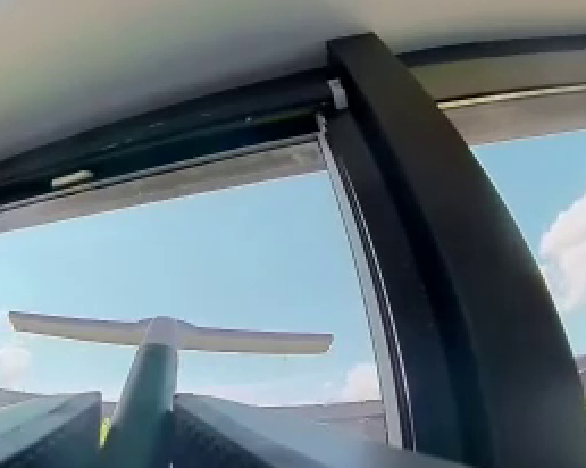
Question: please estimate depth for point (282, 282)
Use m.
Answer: 0.454 m

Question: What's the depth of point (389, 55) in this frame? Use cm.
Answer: 47.9 cm

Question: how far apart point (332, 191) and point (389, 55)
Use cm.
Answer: 20.6 cm

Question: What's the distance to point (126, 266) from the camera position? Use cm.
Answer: 49.8 cm

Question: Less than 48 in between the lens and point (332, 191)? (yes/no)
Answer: Yes

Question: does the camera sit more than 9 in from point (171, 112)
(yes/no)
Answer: Yes

